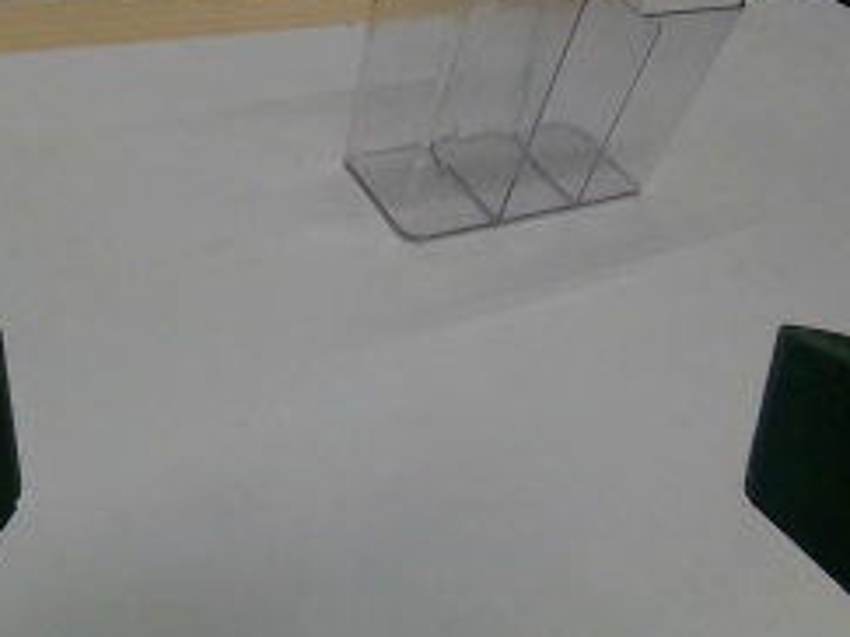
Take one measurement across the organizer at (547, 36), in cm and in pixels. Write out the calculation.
Actual span: about 13.3 cm
Edge pixels: (362, 82), (701, 82)
Span in pixels = 701 - 362 = 339 px
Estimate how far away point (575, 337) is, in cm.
27.2
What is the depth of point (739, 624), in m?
0.205
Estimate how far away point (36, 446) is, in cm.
21.1
